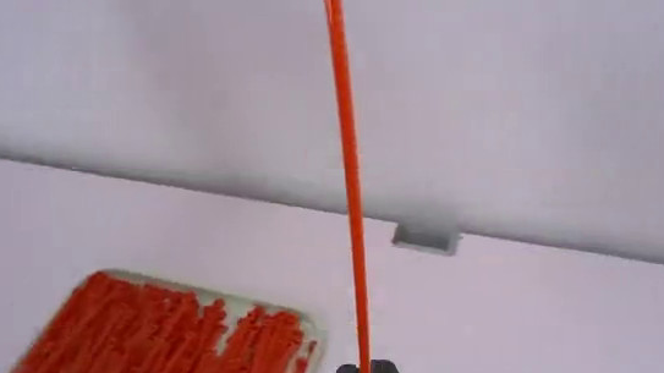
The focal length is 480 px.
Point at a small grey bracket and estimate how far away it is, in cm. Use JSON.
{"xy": [418, 239], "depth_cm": 49.8}
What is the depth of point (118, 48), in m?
0.475
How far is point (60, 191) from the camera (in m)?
0.595
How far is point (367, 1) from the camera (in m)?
0.365
